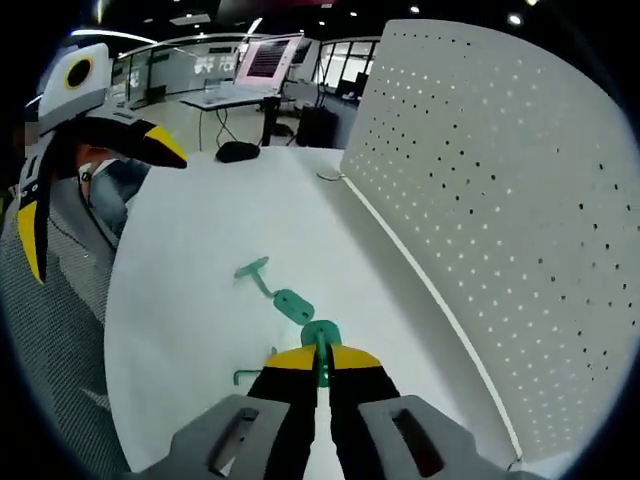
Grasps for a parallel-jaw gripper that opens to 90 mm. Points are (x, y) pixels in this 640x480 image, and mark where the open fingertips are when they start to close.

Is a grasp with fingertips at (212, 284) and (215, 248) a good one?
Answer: No

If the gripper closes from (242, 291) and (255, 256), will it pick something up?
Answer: Yes

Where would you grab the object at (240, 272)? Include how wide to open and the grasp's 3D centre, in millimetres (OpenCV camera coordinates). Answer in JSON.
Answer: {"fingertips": [[248, 291], [254, 255]], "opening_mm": 50, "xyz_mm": [-82, 28, 230]}

